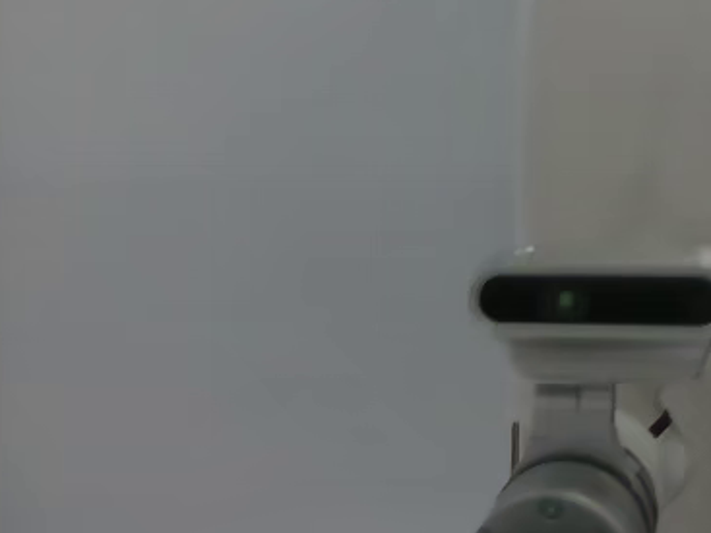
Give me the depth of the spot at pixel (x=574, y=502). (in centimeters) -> 41.5cm
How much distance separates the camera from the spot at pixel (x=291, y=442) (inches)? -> 31.8in
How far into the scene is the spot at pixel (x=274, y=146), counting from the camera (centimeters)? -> 80.6cm
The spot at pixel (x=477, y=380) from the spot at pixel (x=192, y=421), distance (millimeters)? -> 199mm
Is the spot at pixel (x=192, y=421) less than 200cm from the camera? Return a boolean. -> True
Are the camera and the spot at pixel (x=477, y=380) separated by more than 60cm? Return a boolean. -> True
